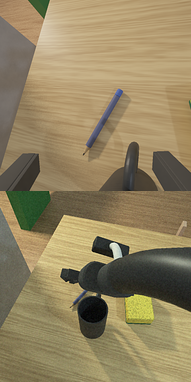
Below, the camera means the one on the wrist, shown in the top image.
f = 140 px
[request] Which way should the end effector shift to line up with the pen, left or right?
[reply] right
[request] Would the gripper still be short of the pen after advancing 10 in in the direction it points?
[reply] No
